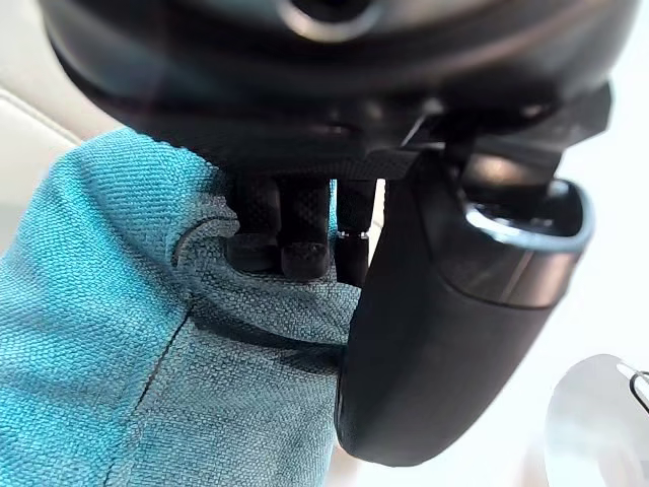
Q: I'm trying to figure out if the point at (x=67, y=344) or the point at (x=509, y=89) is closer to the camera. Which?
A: the point at (x=509, y=89)
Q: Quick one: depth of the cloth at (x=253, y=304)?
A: 87 millimetres
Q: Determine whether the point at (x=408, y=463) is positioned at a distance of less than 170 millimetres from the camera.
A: yes
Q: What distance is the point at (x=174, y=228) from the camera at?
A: 79 millimetres
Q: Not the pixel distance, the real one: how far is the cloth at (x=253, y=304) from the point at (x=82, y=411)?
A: 50 millimetres
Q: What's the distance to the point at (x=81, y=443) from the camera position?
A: 75 millimetres
